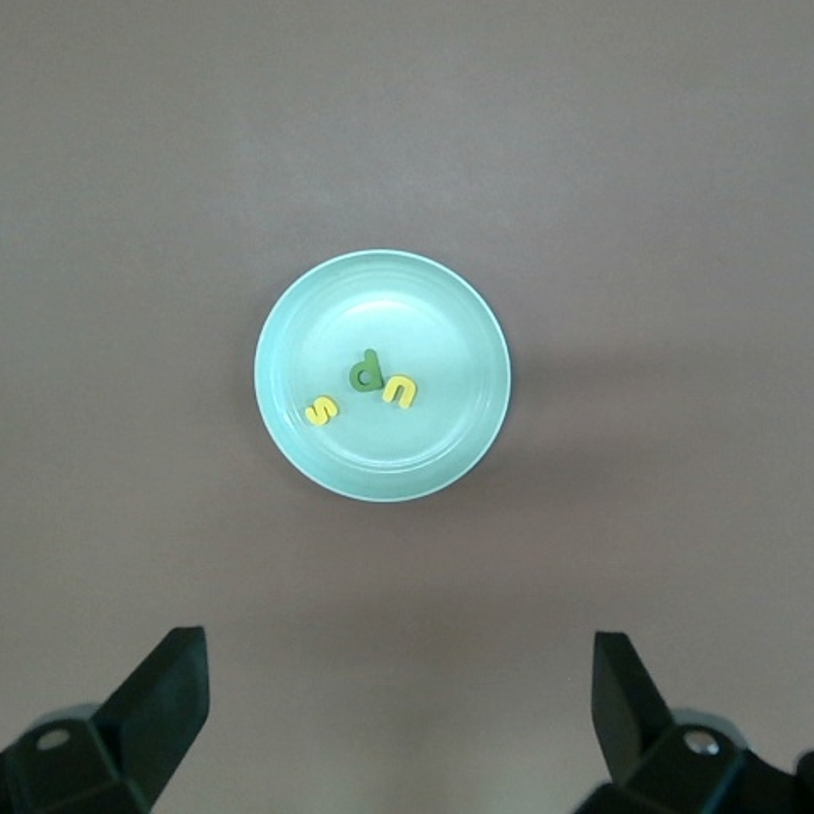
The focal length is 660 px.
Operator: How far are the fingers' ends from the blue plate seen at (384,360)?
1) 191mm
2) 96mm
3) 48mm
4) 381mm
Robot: 4
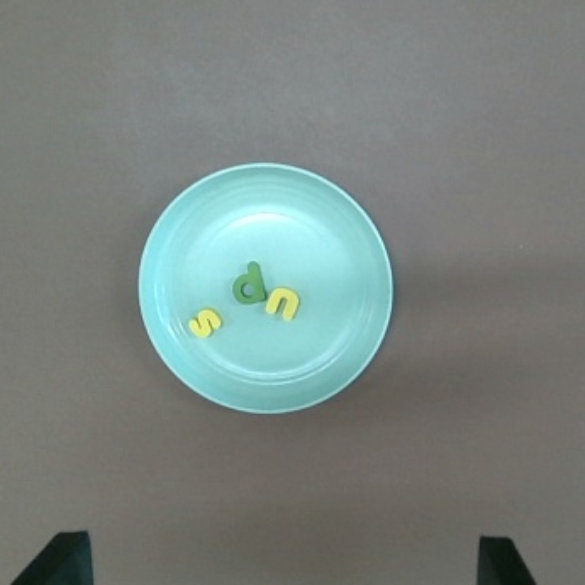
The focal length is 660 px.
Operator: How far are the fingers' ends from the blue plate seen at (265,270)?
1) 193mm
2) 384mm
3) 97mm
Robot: 2
